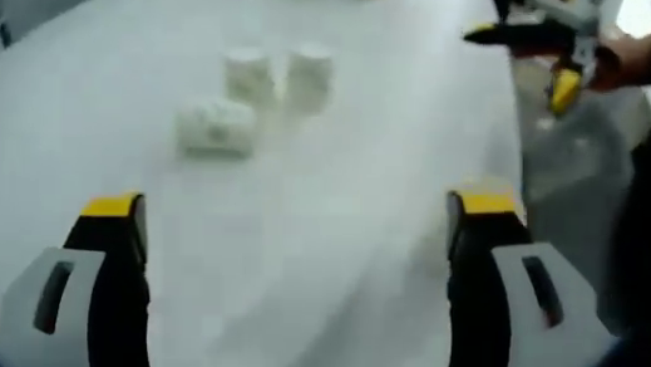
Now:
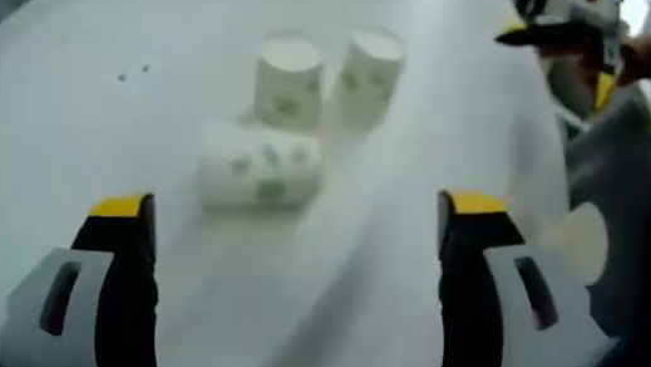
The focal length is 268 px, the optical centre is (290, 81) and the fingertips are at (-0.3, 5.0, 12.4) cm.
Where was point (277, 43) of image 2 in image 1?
[248, 48]
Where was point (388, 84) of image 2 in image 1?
[320, 77]
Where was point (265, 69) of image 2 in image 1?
[229, 62]
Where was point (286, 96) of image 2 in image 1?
[242, 80]
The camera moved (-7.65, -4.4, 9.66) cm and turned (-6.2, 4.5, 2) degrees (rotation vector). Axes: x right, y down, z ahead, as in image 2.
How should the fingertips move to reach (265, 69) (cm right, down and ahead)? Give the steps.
In image 1: (229, 62)
Lens distortion: small
Without the rotation = (229, 62) rotated by (6.2, -4.5, -2) degrees = (204, 34)
Parallax in x = 204 - 265 = -61 px
Pixels from centre = 204 - 290 = -86 px
Depth = (focal length × move right - pixels from centre × move ahead) / parallax = (268 × (-7.65) - (-86) × 9.66) / (-61) = (-2050.2 - (-830.76)) / (-61) = -1219.44 / (-61) = 20.0 cm
Right of the camera = (x - centre x) × depth / focal length = (265 - 290) × 20.0 / 268 = -1.9 cm
Down from the camera = (y - centre y) × depth / focal length = (69 - 81) × 20.0 / 268 = -0.9 cm
Offset = (right, down, depth) - fingertips = (-1.9, -0.9, 20.0) - (-0.3, 5.0, 12.4) = (-1.6, -5.9, 7.6) cm
Is that point where the fingertips would close? no
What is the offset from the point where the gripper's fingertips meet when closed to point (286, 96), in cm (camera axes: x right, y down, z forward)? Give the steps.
In image 1: (242, 80)
Lens distortion: small
Without the rotation = (242, 80) rotated by (6.2, -4.5, -2) degrees = (219, 53)
Parallax in x = 219 - 286 = -67 px
Pixels from centre = 219 - 290 = -71 px
Depth = (focal length × move right - pixels from centre × move ahead) / parallax = (268 × (-7.65) - (-71) × 9.66) / (-67) = (-2050.2 - (-685.86)) / (-67) = -1364.34 / (-67) = 20.4 cm
Right of the camera = (x - centre x) × depth / focal length = (286 - 290) × 20.4 / 268 = -0.3 cm
Down from the camera = (y - centre y) × depth / focal length = (96 - 81) × 20.4 / 268 = 1.1 cm
Offset = (right, down, depth) - fingertips = (-0.3, 1.1, 20.4) - (-0.3, 5.0, 12.4) = (0.0, -3.9, 8.0) cm
Is that point where the fingertips would close? no
